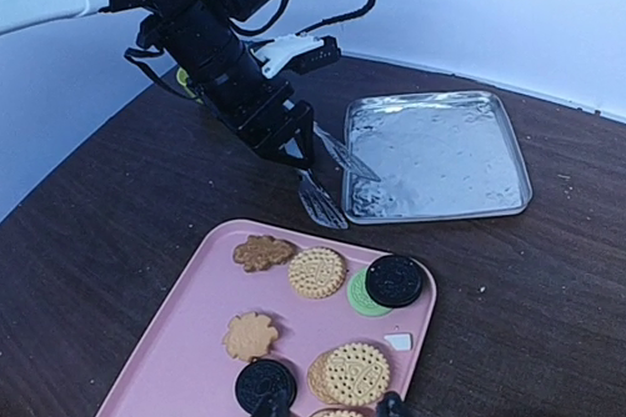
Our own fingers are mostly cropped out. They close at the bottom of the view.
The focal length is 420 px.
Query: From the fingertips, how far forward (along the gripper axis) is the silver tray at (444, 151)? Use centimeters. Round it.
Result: about 35 centimetres
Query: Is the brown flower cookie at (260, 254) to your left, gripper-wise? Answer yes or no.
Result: yes
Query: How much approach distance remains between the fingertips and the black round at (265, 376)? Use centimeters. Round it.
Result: about 15 centimetres
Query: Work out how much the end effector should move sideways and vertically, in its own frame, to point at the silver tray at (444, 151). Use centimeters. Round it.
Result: right 13 centimetres / down 6 centimetres
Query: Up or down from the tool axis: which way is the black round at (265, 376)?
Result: down
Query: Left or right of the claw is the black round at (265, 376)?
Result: left
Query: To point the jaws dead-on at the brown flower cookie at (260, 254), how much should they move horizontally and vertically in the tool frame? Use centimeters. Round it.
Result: left 6 centimetres / down 12 centimetres
